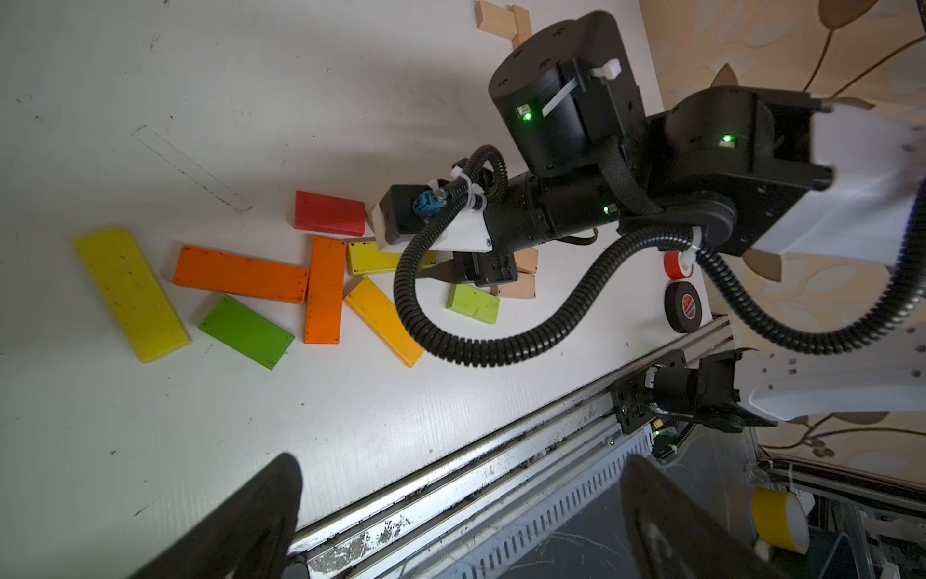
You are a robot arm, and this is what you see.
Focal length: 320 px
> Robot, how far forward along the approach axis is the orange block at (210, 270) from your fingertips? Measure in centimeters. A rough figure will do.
Only counting the approach direction, the orange block at (210, 270) is forward of the fingertip plane by 16 centimeters.
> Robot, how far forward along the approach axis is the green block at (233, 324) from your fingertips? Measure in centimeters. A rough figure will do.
Only counting the approach direction, the green block at (233, 324) is forward of the fingertip plane by 15 centimeters.
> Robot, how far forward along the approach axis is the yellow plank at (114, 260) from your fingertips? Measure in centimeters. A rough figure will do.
Only counting the approach direction, the yellow plank at (114, 260) is forward of the fingertip plane by 14 centimeters.
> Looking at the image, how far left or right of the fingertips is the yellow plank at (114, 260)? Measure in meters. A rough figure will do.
To be in line with the yellow plank at (114, 260), the fingertips should slide 0.24 meters left.
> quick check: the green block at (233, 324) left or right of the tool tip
From the hand's current position, the green block at (233, 324) is to the left.
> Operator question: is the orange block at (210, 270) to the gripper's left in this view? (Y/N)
Y
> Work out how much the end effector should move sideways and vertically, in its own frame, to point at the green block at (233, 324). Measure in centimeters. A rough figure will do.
To center the green block at (233, 324) on the tool axis, the gripper moves 18 centimeters left and 5 centimeters down.
